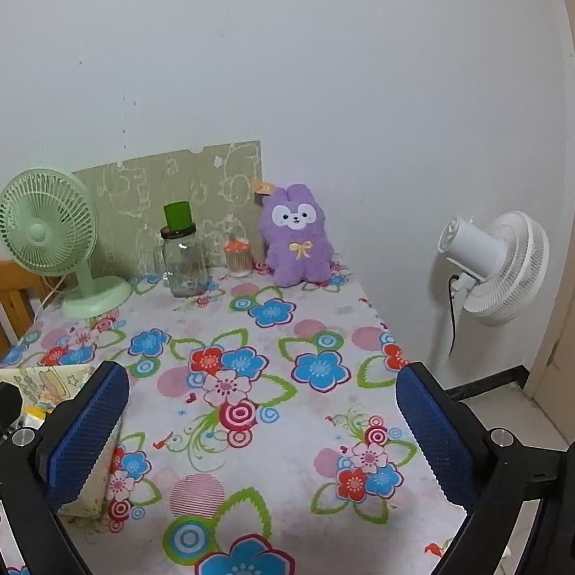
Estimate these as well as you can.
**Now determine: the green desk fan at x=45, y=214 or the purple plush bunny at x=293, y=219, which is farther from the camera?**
purple plush bunny

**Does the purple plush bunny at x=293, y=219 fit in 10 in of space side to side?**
Yep

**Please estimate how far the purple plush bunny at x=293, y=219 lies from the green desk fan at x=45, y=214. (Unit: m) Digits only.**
0.476

